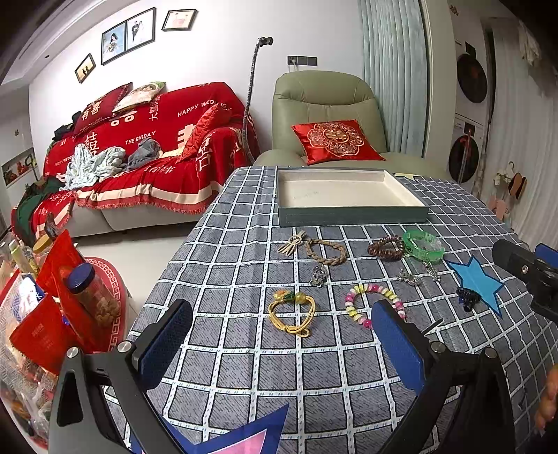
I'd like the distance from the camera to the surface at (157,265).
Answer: approximately 109.9 cm
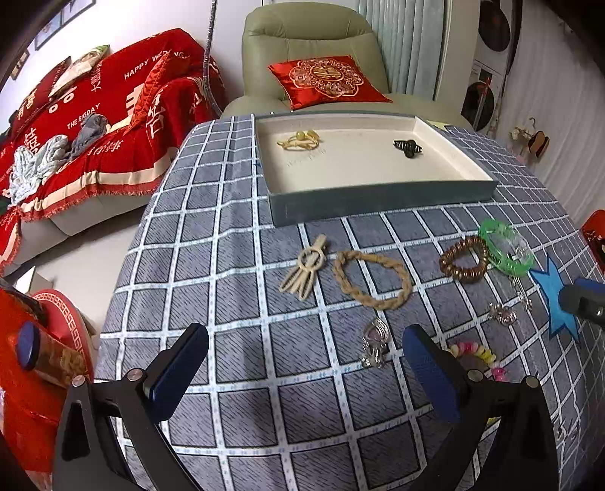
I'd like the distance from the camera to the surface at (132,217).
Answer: approximately 102.3 cm
